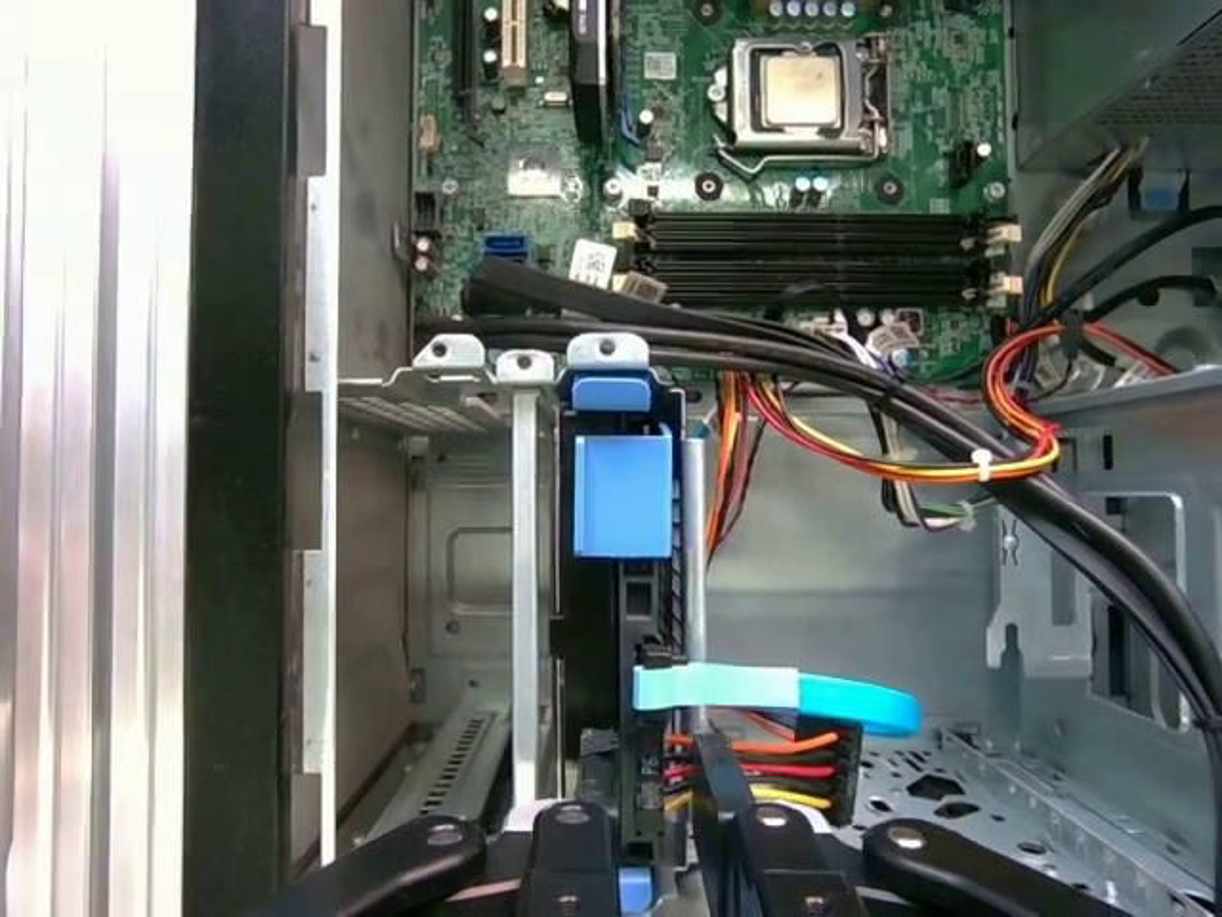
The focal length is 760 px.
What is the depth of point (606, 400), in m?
0.159
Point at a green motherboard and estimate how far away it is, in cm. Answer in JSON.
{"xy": [503, 170], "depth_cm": 30.5}
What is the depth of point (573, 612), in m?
0.166
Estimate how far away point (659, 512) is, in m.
0.163
